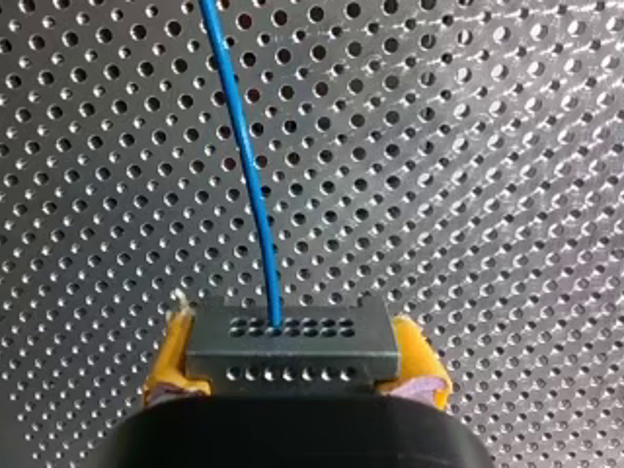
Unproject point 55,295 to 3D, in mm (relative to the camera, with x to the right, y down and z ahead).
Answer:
(-179, 43, 403)

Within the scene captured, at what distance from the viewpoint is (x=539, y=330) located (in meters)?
0.41

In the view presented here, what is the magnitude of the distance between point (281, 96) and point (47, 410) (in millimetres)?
303

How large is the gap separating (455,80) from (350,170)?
0.257 feet

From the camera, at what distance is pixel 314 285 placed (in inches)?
15.75

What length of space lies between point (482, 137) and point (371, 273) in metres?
0.11

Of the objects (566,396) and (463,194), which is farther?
(566,396)

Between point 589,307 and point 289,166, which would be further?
point 589,307

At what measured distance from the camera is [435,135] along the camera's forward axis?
0.35 meters

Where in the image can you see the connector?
[293, 353]

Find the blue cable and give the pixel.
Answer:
(250, 166)

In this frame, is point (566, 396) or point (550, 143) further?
point (566, 396)

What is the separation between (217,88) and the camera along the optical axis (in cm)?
34.4

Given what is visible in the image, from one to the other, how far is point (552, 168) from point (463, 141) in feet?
0.19

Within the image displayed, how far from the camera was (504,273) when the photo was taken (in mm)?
397

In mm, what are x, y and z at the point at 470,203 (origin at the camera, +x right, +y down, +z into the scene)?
(99, -19, 373)

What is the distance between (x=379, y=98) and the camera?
349mm

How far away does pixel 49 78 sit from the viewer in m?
0.35

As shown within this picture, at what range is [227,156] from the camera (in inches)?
14.21
